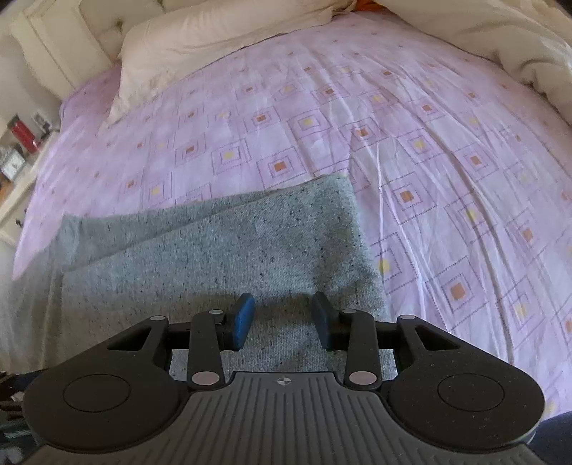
Can you tell how far the spot at (482, 127) is from the camera? (in centimeters) Digits only.
Answer:
20.4
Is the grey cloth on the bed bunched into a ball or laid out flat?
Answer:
It is laid out mostly flat, with part of it folded over.
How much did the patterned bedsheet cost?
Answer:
The photo can't tell.
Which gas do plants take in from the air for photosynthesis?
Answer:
Carbon dioxide.
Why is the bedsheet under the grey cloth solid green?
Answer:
The bedsheet isn't solid green; it is pale pinkish-purple with a pattern of small squares.
